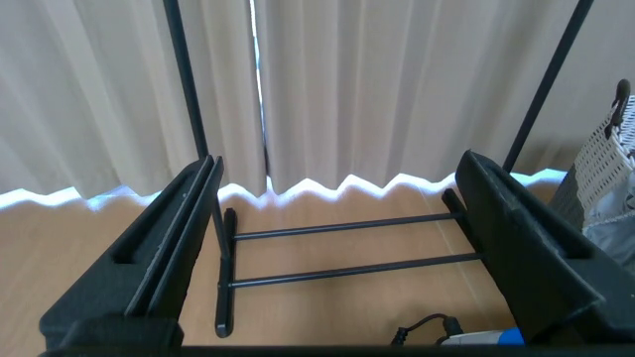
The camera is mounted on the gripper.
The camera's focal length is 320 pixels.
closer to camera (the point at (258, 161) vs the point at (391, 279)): the point at (391, 279)
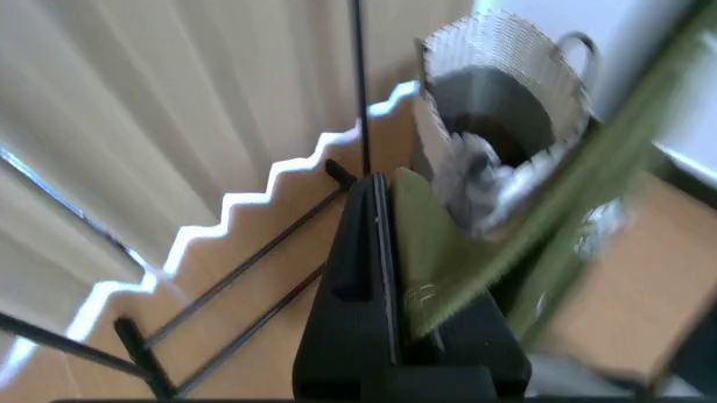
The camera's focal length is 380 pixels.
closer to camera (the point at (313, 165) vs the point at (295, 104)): the point at (295, 104)
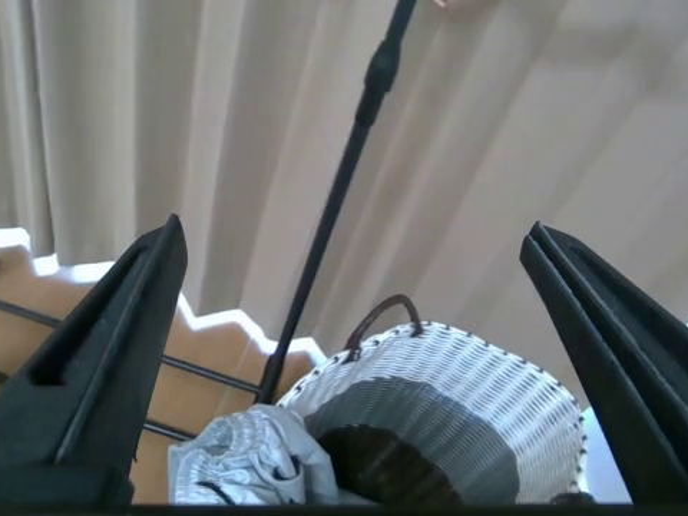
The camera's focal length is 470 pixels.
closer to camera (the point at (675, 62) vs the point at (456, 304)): the point at (675, 62)
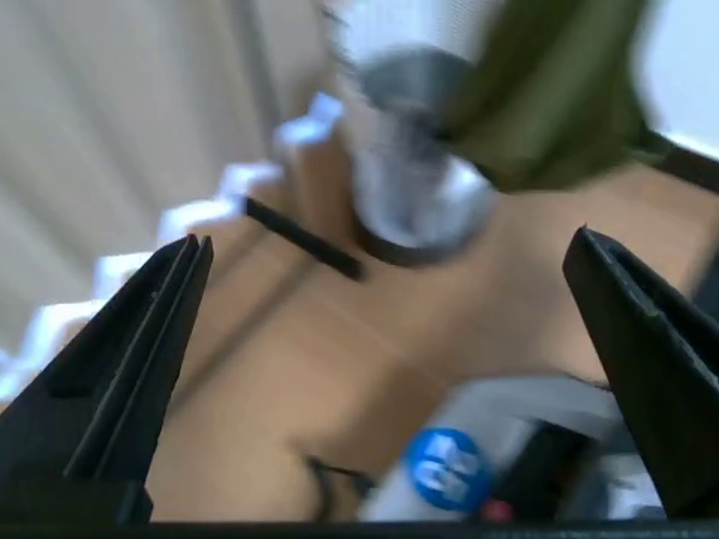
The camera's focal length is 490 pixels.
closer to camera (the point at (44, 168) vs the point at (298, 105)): the point at (44, 168)
